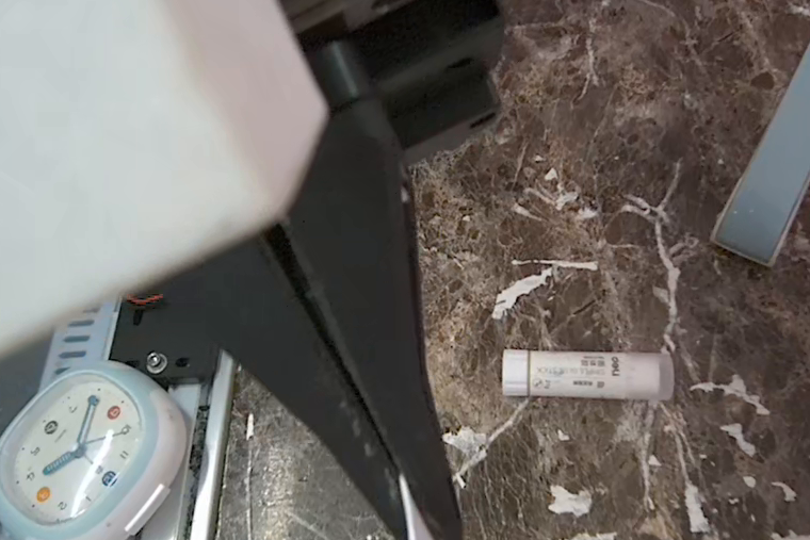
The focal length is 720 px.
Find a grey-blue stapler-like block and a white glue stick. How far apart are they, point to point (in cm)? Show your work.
Grey-blue stapler-like block: at (754, 225), depth ~ 42.7 cm
White glue stick: at (604, 375), depth ~ 40.8 cm
Gap across the image ~ 12.4 cm
Depth gap = 42.7 - 40.8 = 1.9 cm
Straight-line distance = sqrt(gap across the image**2 + depth gap**2) = sqrt(12.4**2 + 1.9**2) = 12.5 cm
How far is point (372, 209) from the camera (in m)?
0.115
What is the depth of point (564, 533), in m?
0.393
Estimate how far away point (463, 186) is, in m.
0.509
